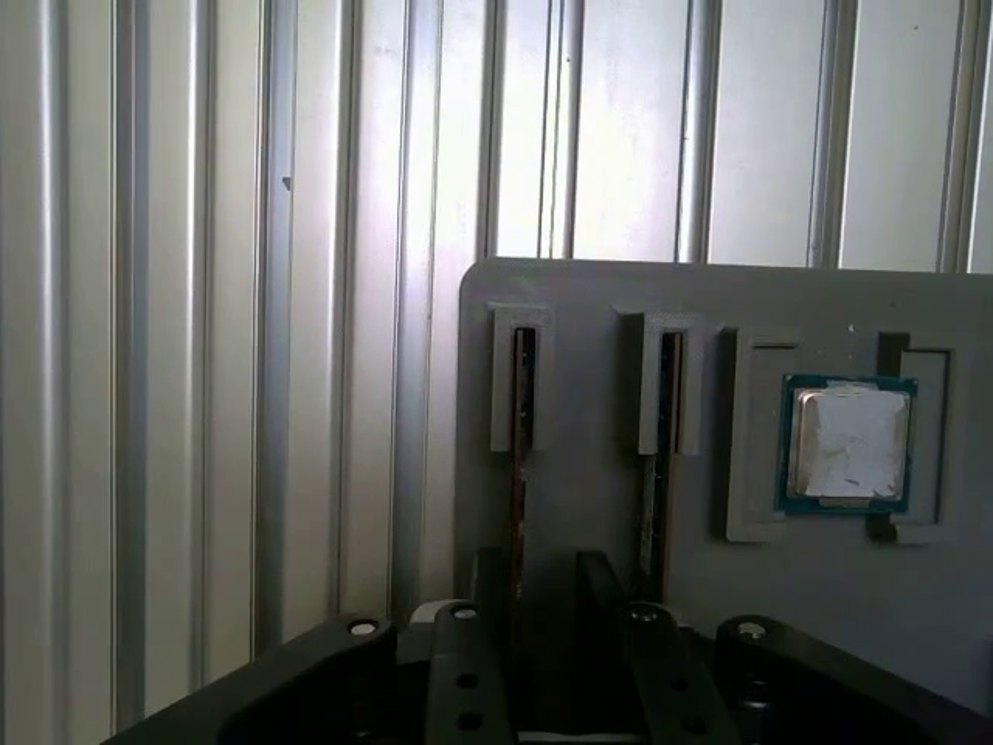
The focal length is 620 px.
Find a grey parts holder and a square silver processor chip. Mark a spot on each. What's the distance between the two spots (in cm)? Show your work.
Grey parts holder: at (908, 609), depth ≈ 17.4 cm
Square silver processor chip: at (849, 426), depth ≈ 15.9 cm
Difference in the image plane ≈ 6.0 cm
Depth difference = 17.4 - 15.9 = 1.5 cm
Straight-line distance = √(difference in the image plane² + depth difference²) = √(6.0² + 1.5²) = 6.2 cm
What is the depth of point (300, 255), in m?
0.171
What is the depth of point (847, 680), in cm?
8.8
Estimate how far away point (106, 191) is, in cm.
16.9
